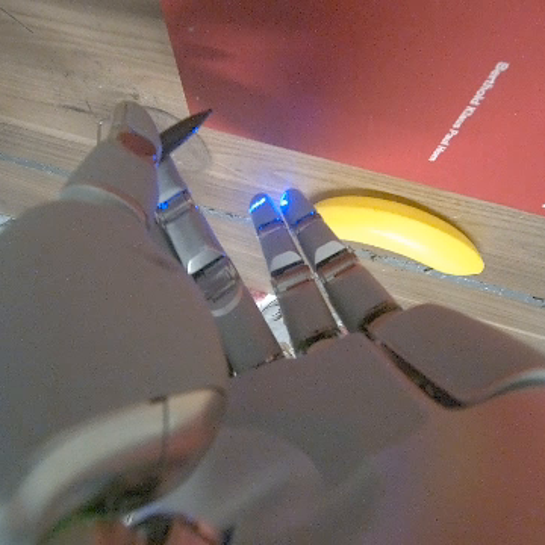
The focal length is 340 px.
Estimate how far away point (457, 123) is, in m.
0.151
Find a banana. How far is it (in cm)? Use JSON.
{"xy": [401, 232], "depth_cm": 26.4}
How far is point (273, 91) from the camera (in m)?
0.165
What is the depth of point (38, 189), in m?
0.492
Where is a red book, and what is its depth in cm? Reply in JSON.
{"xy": [464, 91], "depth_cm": 13.7}
